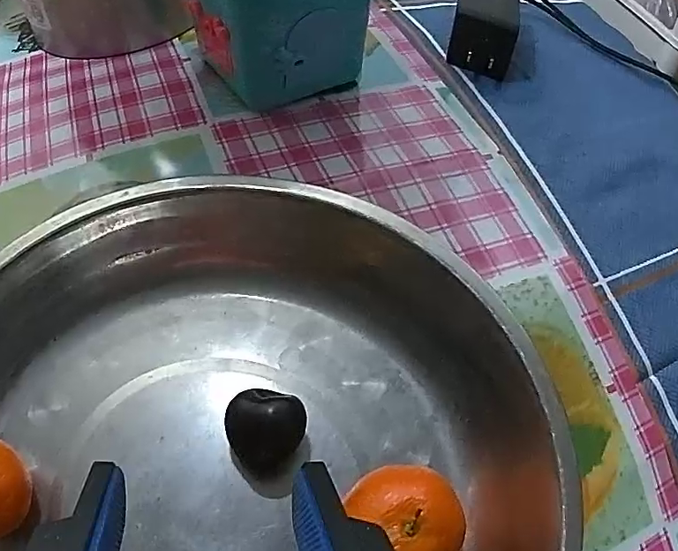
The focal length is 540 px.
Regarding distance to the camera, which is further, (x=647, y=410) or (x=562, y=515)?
(x=647, y=410)

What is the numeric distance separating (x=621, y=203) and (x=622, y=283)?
51 millimetres

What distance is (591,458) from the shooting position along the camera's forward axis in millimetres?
183

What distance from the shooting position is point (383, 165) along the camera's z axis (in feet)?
0.813

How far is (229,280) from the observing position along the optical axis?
201 millimetres

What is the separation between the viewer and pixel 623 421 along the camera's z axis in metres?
0.192

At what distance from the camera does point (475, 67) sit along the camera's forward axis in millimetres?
293

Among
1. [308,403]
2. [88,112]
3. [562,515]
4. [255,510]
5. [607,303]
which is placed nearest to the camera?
[562,515]

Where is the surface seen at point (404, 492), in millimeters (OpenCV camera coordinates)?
(20, 59, 141)

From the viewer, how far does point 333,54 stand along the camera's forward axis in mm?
250

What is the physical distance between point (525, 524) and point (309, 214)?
0.416 feet

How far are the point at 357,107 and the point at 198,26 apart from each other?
0.300 ft

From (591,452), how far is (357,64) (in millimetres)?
209

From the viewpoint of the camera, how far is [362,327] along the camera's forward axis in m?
0.197

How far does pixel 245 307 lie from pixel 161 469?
6.7 cm

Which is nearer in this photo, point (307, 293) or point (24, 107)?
point (307, 293)

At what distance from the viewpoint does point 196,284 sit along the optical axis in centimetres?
19.9

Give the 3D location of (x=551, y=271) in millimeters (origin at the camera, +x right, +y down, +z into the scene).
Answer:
(94, -4, 225)

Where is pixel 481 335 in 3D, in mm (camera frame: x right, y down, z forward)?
(48, 19, 176)

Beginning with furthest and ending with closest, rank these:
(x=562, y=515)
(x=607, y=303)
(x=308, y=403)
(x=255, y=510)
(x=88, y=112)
(x=88, y=112), (x=607, y=303), (x=308, y=403), (x=255, y=510), (x=562, y=515)

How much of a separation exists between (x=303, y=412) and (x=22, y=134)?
0.687ft

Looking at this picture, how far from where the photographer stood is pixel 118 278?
7.51 inches
